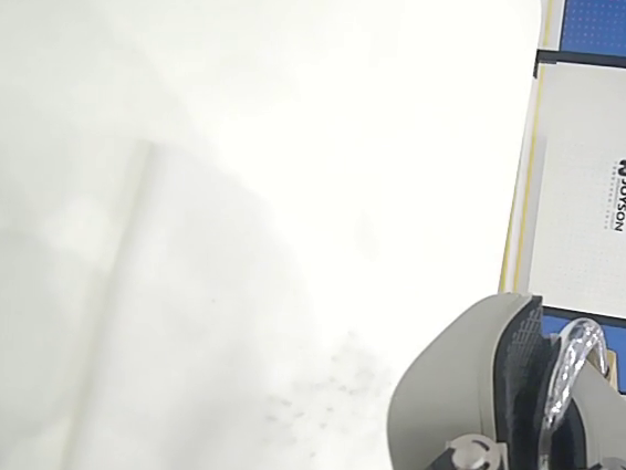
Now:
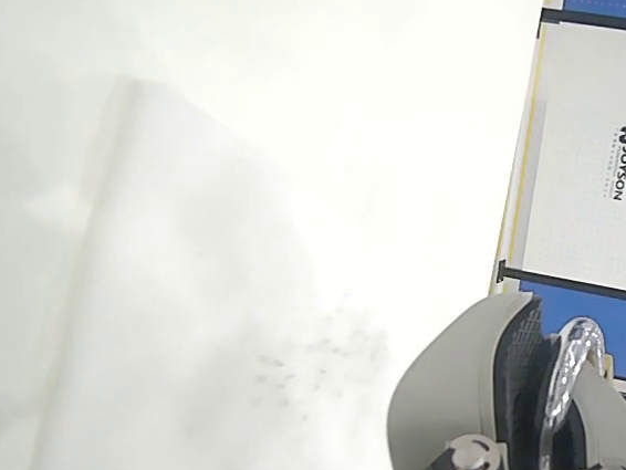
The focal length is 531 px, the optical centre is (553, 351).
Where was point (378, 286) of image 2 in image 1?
[384, 324]
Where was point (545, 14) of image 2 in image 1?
[541, 55]
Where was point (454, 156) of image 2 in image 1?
[455, 196]
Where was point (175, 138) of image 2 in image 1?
[191, 192]
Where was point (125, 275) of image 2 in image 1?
[143, 321]
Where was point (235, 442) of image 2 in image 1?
out of view
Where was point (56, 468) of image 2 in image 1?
out of view
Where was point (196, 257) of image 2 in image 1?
[210, 301]
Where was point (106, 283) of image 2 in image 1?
[126, 329]
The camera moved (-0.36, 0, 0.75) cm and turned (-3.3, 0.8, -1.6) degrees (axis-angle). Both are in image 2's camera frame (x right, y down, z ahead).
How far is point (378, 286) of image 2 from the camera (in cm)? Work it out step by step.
Same point in image 1: (384, 324)
Lens distortion: small
Corrected for the turn = (384, 324) rotated by (3.3, -0.8, 1.6) degrees = (376, 288)
Parallax in x = 376 − 378 = -2 px, too small to triangulate
Estimated depth ≈ 34.1 cm
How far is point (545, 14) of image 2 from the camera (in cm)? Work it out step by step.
Same point in image 1: (541, 55)
Lens distortion: too large to triangulate
Estimated depth ≈ 276.7 cm
